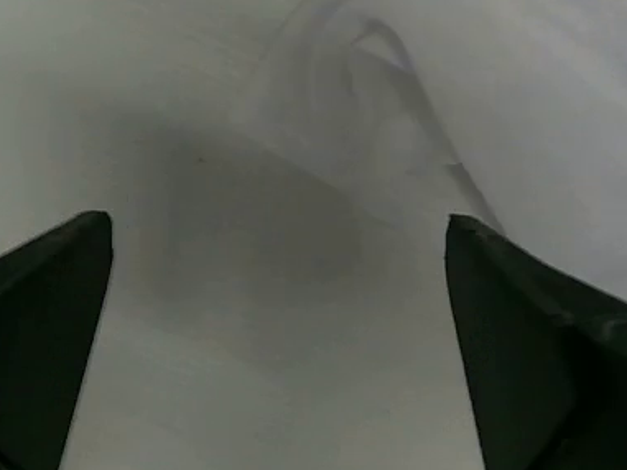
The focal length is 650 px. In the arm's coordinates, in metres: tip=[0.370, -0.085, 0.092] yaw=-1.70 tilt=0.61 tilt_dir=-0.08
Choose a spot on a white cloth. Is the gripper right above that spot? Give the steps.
White cloth: pixel (624, 91)
Spot straight below the gripper: (293, 142)
Error right in the image ≈ 0.109 m
Error up in the image ≈ 0.020 m
Image right, in the arm's axes = (cos(yaw), sin(yaw)) = (cos(-1.70), sin(-1.70)) = (-0.129, -0.992)
Image up, in the arm's axes = (-sin(yaw), cos(yaw)) = (0.992, -0.129)
Move = error right * image right + error up * image up = 0.109 * (-0.129, -0.992) + 0.020 * (0.992, -0.129) = (0.006, -0.111) m
New position = tip + move = (0.370, -0.085) + (0.006, -0.111) = (0.376, -0.196) m
Length of the move = sqrt(0.006^2 + (-0.111)^2) = 0.111 m
Lined up (within 0.02 m)? 0.111 >= 0.02, so no
